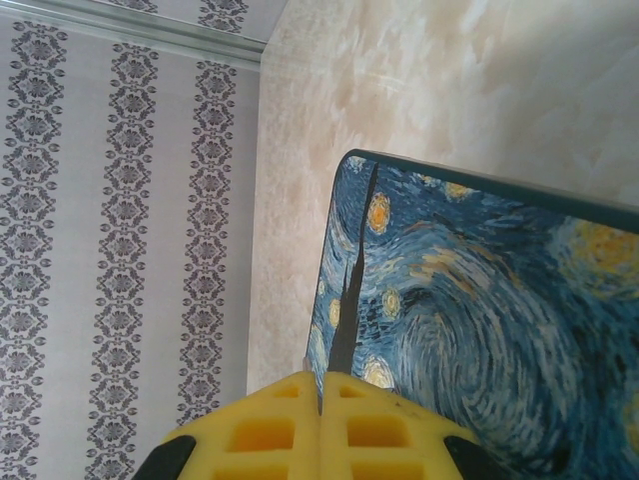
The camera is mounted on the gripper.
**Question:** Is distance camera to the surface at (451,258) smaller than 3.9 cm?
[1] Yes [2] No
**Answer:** [2] No

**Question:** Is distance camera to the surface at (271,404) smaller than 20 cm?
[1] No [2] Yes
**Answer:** [2] Yes

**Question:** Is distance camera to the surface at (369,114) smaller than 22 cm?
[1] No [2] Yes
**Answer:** [1] No

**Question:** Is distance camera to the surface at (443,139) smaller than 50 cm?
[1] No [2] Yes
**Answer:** [2] Yes

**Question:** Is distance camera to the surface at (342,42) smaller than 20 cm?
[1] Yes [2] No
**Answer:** [2] No

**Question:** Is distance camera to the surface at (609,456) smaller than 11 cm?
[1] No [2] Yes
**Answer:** [2] Yes

